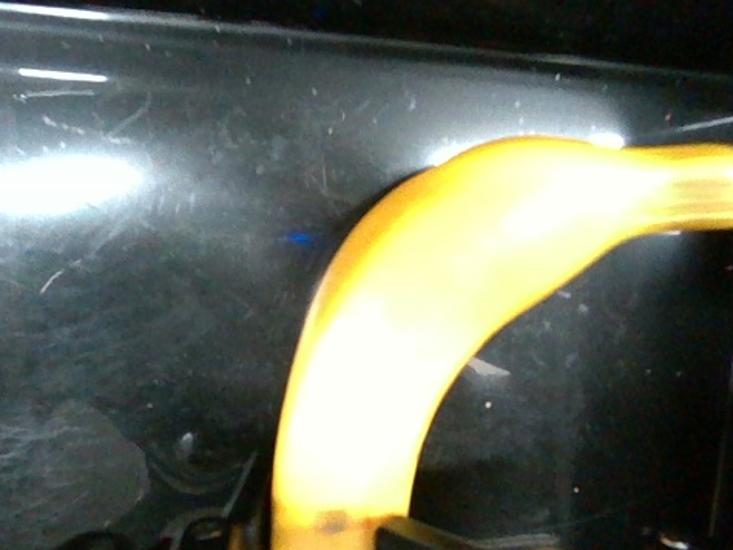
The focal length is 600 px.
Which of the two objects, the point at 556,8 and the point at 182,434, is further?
the point at 182,434

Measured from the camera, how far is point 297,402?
127 millimetres

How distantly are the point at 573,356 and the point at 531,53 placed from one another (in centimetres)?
8.1

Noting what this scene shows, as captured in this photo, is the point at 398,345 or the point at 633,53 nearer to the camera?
the point at 398,345

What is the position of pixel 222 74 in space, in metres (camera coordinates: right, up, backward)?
(-0.036, 0.050, -0.149)

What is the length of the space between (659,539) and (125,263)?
134mm

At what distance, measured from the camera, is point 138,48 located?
0.147 m

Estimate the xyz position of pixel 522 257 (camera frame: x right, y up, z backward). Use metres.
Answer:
(0.032, 0.004, -0.124)

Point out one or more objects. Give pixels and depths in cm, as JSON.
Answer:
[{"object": "curved yellow banana", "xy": [383, 368], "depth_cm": 12.6}]

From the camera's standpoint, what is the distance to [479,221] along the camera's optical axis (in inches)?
4.82

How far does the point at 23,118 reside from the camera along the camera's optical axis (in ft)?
0.480

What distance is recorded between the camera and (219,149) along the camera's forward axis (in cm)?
15.0

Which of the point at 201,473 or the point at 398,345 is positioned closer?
the point at 398,345

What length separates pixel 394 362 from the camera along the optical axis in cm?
12.6

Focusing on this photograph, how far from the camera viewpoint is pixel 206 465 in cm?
15.8

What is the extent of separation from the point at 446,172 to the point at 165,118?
0.072 meters

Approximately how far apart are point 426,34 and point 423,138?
0.99 inches

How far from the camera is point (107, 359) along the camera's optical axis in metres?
0.153
